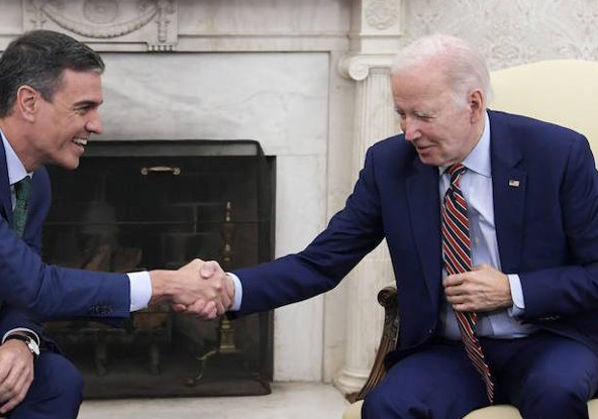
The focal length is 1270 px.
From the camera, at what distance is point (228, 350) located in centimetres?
469

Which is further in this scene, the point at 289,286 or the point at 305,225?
the point at 305,225

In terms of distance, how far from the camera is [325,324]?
478 cm

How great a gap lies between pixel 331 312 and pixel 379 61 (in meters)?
0.95

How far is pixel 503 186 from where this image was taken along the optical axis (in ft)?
8.89

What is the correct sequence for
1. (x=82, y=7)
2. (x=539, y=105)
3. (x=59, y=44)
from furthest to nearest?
1. (x=82, y=7)
2. (x=539, y=105)
3. (x=59, y=44)

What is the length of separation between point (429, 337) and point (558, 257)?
1.04 feet

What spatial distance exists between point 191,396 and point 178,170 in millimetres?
824

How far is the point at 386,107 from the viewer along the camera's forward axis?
180 inches

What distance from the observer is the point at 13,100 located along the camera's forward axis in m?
2.51

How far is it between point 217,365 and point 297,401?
1.15ft

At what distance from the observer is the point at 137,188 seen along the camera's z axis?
4.56 metres

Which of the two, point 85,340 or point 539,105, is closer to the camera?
point 539,105

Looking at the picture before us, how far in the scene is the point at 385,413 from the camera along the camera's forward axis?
253 cm

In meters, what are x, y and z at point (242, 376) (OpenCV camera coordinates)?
(-0.21, 0.62, 4.71)

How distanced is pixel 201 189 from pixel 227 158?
0.50 feet

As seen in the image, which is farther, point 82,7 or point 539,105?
point 82,7

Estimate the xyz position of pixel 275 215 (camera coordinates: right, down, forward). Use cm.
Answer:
(-9, 2, 471)

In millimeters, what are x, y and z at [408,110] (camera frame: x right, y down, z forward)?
(226, -204, 2676)

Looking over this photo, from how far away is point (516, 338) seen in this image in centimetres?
273

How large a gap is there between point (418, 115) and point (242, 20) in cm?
202

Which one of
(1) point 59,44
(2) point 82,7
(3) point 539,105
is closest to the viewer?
(1) point 59,44

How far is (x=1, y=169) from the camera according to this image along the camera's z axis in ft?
8.27
